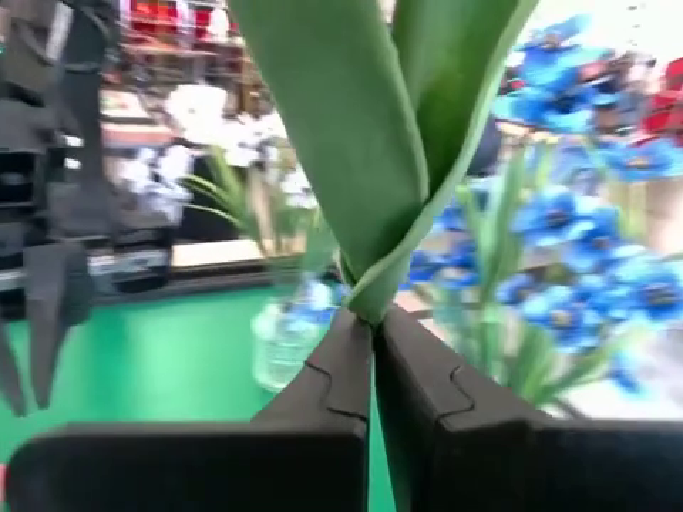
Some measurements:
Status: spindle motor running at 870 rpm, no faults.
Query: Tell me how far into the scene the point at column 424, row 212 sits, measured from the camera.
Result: The depth is 0.09 meters.
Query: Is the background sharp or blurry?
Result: Blurry
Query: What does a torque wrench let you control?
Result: How tightly a fastener is turned
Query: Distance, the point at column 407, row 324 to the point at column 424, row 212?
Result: It's about 0.02 meters.
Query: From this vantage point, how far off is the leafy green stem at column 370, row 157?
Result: Maybe 0.08 meters.
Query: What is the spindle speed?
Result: The spindle speed is 870 rpm.
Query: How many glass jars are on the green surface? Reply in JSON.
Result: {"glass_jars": 1}
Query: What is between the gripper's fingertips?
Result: The base of a green leaf is between the gripper's fingertips.
